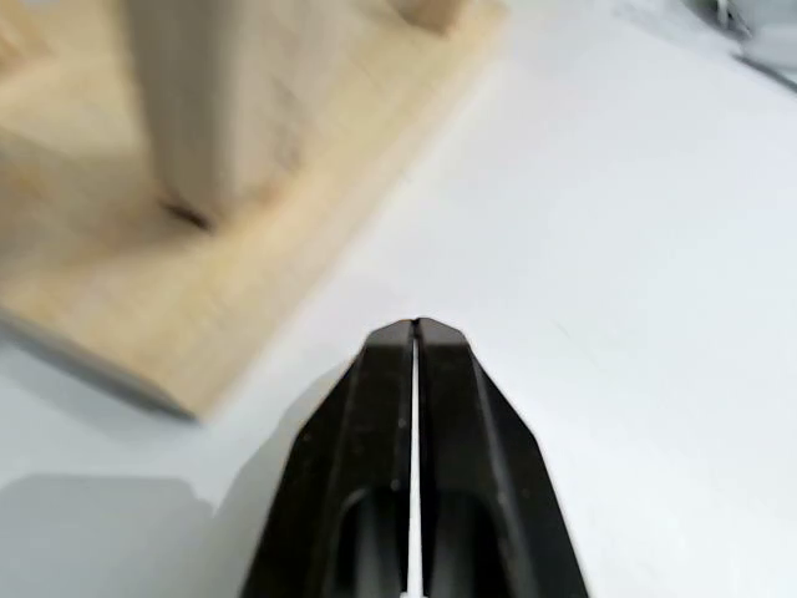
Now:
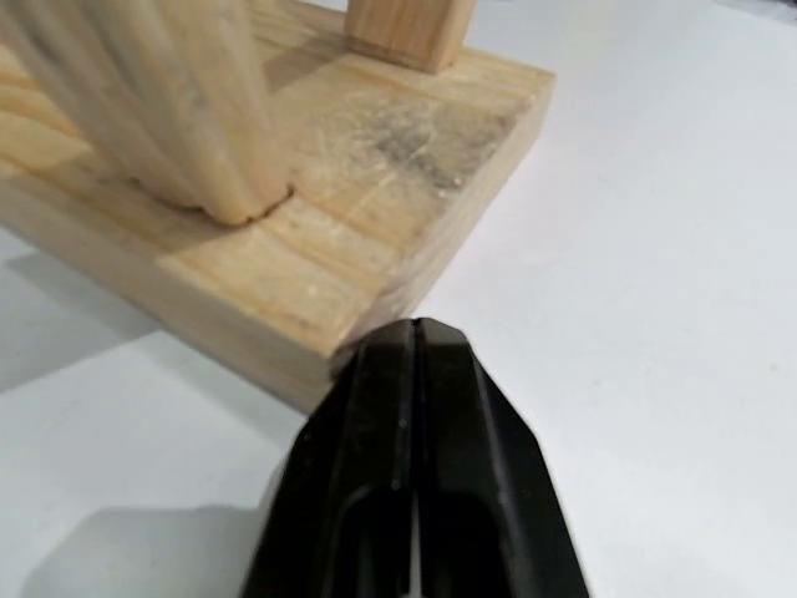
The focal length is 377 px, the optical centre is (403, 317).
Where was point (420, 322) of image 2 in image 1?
on the gripper
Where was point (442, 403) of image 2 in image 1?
on the gripper
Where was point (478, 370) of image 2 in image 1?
on the gripper
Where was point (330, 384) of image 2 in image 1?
on the gripper
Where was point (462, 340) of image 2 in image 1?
on the gripper
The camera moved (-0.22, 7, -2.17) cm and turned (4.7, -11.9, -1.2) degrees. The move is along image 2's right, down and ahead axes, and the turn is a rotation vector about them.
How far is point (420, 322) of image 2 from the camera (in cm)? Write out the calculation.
Match in image 1: it moves with the camera, so can't triangulate
Estimated depth ≈ 8.2 cm
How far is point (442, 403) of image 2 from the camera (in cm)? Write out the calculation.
Match in image 1: it moves with the camera, so can't triangulate
Estimated depth ≈ 6.3 cm
